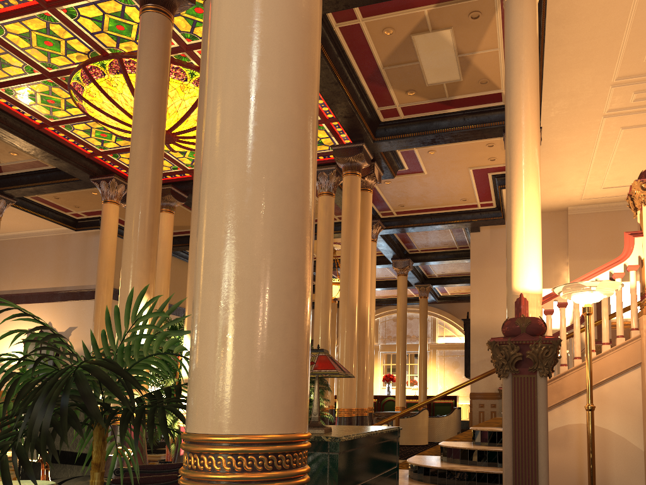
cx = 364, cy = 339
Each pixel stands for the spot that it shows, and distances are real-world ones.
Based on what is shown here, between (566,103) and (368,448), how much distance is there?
9003mm

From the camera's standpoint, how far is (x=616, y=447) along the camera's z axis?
17.0 feet

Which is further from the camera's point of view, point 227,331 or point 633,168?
point 633,168

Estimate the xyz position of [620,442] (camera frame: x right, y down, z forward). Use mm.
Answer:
(2409, 960, 5167)

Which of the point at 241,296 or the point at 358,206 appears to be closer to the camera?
the point at 241,296

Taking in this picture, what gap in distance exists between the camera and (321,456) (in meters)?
2.46

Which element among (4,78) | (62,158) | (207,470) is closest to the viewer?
(207,470)

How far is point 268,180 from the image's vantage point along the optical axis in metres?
1.53

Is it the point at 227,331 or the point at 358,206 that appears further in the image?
the point at 358,206

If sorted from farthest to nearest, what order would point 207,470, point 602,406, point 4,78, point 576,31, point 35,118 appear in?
point 35,118 → point 4,78 → point 576,31 → point 602,406 → point 207,470

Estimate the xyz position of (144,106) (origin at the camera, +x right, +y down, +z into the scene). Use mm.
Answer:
(-2451, -2549, 5982)

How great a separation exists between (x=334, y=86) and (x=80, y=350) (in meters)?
11.8

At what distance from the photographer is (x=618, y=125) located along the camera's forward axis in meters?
10.5

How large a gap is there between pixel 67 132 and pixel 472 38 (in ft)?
25.6

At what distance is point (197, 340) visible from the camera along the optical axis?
5.01ft

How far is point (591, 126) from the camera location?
34.5 ft

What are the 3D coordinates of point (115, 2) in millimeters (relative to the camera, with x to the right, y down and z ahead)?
(-3329, -4406, 7156)

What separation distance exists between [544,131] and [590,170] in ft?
7.74

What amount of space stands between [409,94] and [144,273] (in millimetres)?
5749

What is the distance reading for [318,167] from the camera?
37.4 ft

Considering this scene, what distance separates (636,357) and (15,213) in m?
16.8

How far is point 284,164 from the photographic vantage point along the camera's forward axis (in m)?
1.56

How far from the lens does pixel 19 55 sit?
8212 millimetres
